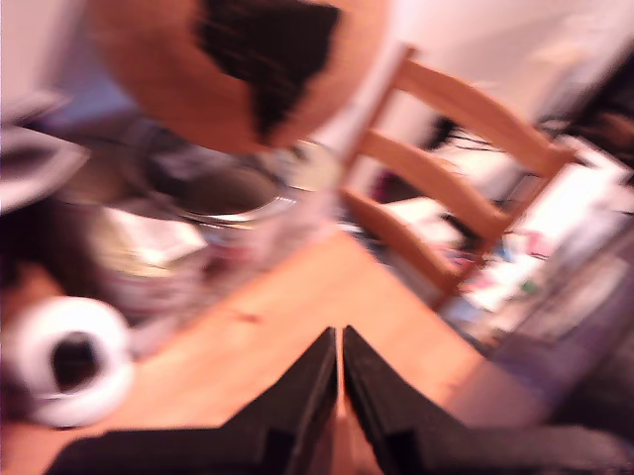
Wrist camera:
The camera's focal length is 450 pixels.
> In terms of distance from the camera, by what margin does the point at (251, 373) exceed the point at (279, 432) in centimetres?
42
> Which is further off, the point at (367, 361) or the point at (264, 368)?
point at (264, 368)
> How far is the point at (264, 148) from me, looking through this camera in centimetres?
43
